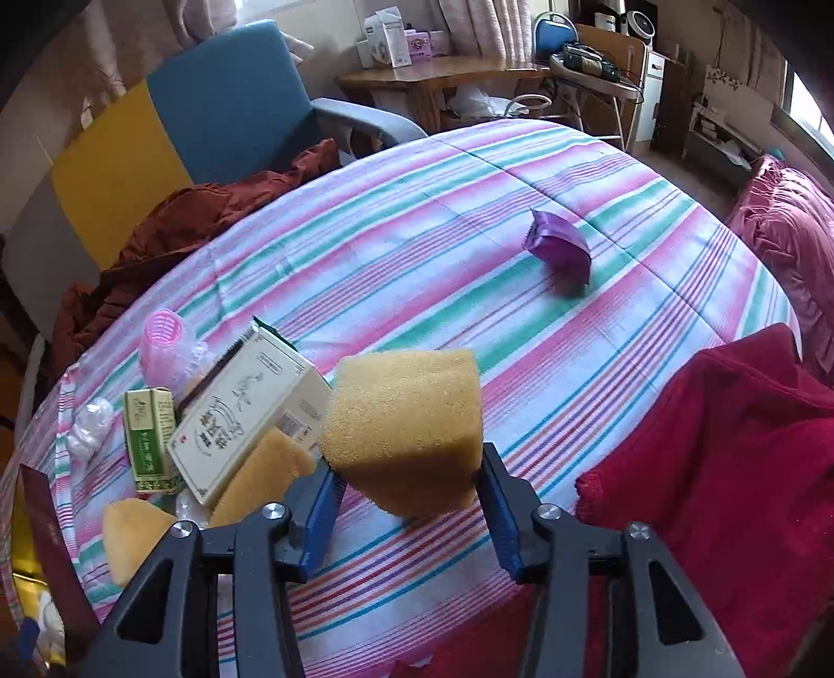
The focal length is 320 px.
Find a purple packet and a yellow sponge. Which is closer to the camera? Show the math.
Purple packet: pixel (554, 239), depth ≈ 19.9 cm
Yellow sponge: pixel (404, 429), depth ≈ 9.5 cm
Depths: 9.5 < 19.9
Closer: yellow sponge
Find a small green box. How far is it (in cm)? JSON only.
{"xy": [149, 408], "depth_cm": 15.8}
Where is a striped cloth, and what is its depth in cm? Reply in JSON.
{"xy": [397, 250], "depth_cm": 25.6}
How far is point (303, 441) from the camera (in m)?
0.170
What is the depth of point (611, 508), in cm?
11.7
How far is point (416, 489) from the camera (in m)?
0.110
